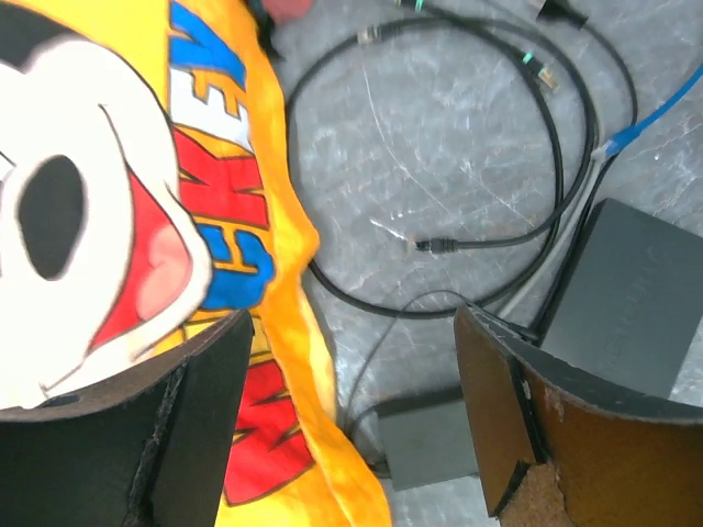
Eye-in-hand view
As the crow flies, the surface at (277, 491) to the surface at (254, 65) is 32 centimetres.
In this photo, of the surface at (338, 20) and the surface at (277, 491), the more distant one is the surface at (338, 20).
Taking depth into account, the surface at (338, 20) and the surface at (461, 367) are 40 centimetres apart.
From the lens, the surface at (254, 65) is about 36 centimetres away.
